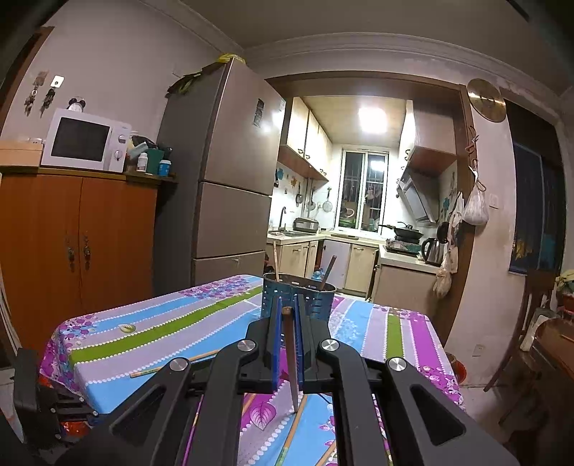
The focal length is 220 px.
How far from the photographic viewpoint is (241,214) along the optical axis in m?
1.153

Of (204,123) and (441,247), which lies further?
(441,247)

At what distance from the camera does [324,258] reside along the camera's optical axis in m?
3.156

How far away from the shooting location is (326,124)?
269.4 centimetres

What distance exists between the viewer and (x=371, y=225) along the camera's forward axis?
3416 mm

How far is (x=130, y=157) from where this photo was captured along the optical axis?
2.555 ft

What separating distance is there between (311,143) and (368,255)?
1641 mm

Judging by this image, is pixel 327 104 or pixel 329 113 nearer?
pixel 327 104

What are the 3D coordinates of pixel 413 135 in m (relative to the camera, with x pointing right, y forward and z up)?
(1.005, 1.377, 0.859)

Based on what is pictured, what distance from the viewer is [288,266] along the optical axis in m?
2.009

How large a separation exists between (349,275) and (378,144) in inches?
82.68

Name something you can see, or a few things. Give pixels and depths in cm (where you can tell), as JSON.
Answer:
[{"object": "fridge", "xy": [229, 172], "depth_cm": 101.5}, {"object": "orange cabinet", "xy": [75, 251]}, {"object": "microwave", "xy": [85, 139]}, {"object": "chopstick", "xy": [291, 358]}]

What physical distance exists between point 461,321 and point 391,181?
105.12 inches

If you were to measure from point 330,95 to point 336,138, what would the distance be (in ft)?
5.812

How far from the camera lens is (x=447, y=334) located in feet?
3.539

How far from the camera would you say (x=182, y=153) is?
3.263ft

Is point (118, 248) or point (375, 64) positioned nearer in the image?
point (118, 248)

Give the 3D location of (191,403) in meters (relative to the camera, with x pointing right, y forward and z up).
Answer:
(-0.034, 0.059, -0.057)
